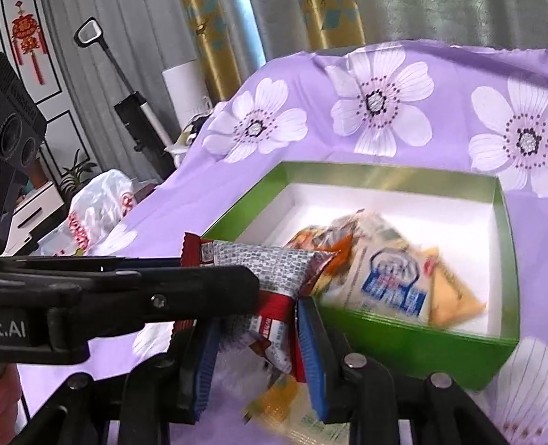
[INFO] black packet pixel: Not in this picture.
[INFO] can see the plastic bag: 1.
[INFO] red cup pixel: No red cup visible.
